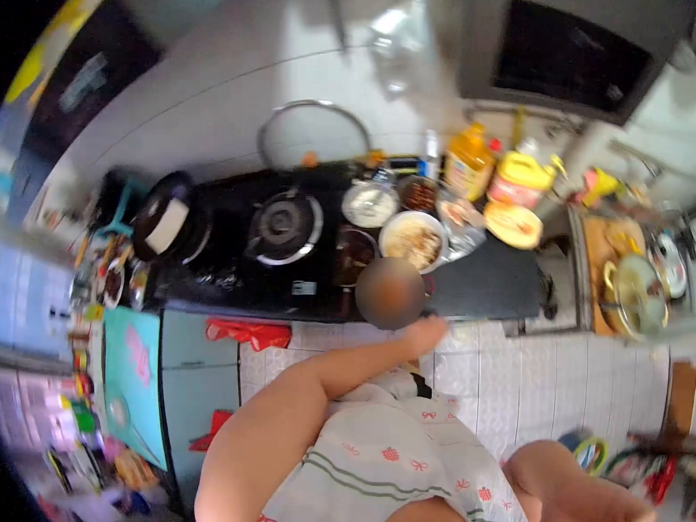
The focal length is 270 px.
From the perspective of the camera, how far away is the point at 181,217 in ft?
2.134

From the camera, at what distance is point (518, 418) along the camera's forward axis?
3.670 feet

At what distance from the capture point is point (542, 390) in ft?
3.676

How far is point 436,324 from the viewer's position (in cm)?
56.0

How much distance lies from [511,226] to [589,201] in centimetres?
34.9

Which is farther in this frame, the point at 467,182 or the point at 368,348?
the point at 467,182

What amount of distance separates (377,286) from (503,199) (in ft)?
1.388

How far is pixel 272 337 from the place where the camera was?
4.137 ft

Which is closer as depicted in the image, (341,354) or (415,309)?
(341,354)

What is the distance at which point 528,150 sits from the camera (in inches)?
22.08

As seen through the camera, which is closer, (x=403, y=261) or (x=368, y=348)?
(x=368, y=348)

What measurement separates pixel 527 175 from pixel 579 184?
321 millimetres

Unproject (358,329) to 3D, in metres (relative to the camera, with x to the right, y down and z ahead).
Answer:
(0.052, 0.378, 1.471)

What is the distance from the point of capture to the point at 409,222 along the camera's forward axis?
0.728 meters

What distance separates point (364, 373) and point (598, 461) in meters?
1.563

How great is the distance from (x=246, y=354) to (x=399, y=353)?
132.9cm

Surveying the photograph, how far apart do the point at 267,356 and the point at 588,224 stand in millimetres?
1705

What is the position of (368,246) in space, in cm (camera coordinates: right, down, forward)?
(5.5, -3.9, 74.7)

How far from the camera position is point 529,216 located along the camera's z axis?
0.633 m

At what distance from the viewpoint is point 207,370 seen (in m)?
1.227

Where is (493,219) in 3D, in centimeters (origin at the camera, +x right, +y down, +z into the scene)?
(40.1, -12.0, 67.4)
